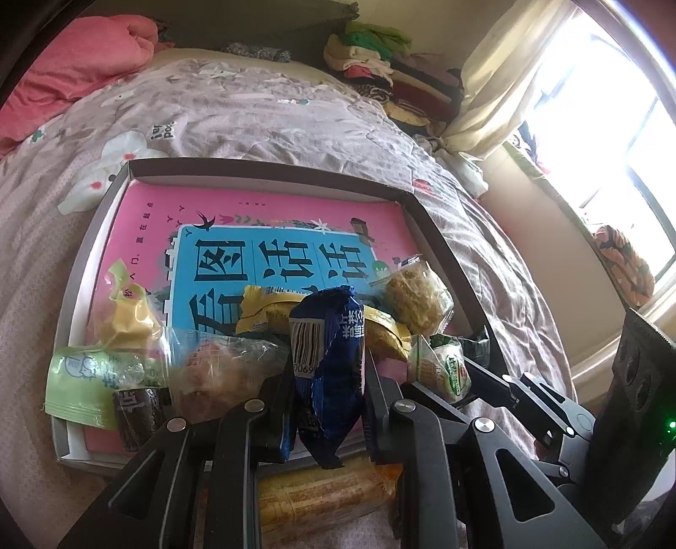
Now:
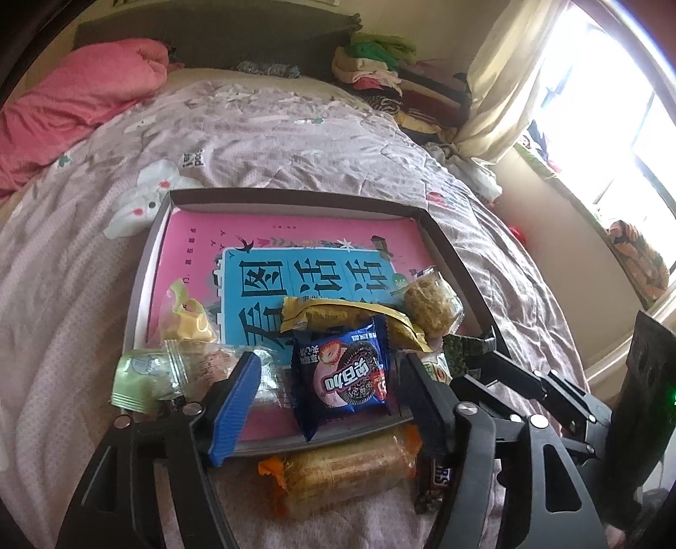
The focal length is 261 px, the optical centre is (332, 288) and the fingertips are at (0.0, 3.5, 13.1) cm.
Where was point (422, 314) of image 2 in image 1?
[406, 309]
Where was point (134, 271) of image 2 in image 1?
[76, 252]
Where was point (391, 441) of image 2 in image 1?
[366, 465]
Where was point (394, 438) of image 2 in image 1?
[370, 462]
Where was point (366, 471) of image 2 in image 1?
[336, 502]
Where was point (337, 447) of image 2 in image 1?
[300, 473]
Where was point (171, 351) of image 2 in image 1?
[106, 348]
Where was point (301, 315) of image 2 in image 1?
[261, 314]
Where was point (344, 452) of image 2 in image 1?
[308, 479]
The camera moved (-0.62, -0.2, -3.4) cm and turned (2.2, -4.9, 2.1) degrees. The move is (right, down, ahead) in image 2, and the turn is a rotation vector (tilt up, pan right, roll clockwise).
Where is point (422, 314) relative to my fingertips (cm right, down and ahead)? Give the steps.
Same point in image 1: (406, 309)
Lens distortion: too large to triangulate
Estimated depth ≈ 21.7 cm
Right of the camera ≈ 7.8 cm
Down from the camera ≈ 2.3 cm
Offset = (right, down, depth) - fingertips = (7.8, 2.3, 21.7) - (0.0, 3.5, 13.1) = (7.8, -1.2, 8.6) cm
Between the fingers? no
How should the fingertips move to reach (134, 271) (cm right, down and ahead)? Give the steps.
Same point in image 1: (76, 252)
Lens distortion: too large to triangulate
Estimated depth ≈ 17.2 cm
Right of the camera ≈ -16.6 cm
Down from the camera ≈ -1.4 cm
Offset = (right, down, depth) - fingertips = (-16.6, -1.4, 17.2) - (0.0, 3.5, 13.1) = (-16.6, -4.9, 4.1) cm
Between the fingers? no
